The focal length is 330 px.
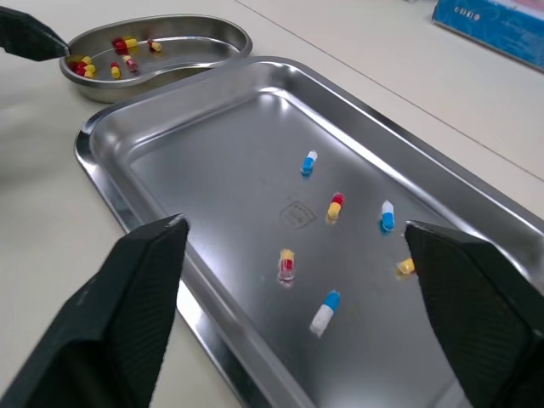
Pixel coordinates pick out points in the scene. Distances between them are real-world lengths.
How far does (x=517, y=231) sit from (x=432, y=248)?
0.190m

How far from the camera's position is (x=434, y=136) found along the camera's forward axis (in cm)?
30.6

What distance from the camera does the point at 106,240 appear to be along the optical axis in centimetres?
21.4

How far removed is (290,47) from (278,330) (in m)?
0.328

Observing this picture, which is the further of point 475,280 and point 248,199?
point 248,199

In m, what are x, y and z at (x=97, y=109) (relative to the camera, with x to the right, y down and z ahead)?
(-0.154, -0.087, 0.293)

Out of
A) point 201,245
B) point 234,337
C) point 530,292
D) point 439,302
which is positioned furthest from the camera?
point 201,245

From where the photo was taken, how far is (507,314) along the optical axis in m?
0.060

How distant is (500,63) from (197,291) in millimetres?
462

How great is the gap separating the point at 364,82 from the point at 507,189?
0.570ft

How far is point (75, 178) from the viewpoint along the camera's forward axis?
0.244m

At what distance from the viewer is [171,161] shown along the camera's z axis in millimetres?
262

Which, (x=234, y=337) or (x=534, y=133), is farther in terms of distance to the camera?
(x=534, y=133)

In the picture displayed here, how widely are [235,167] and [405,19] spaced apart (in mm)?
382

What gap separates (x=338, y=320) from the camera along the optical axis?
7.65 inches

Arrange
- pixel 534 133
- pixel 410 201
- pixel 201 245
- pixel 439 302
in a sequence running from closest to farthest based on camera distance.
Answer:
pixel 439 302 < pixel 201 245 < pixel 410 201 < pixel 534 133

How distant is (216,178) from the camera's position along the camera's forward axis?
0.842 feet

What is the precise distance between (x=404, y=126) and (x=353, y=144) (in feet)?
0.200

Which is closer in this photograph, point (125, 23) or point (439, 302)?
point (439, 302)

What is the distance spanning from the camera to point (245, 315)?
18.7 centimetres

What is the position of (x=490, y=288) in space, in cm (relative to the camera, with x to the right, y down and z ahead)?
(4.3, 1.6, 6.4)

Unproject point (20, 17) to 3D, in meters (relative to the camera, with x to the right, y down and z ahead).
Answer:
(-0.161, -0.122, 0.212)

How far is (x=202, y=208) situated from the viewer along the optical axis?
0.237 metres
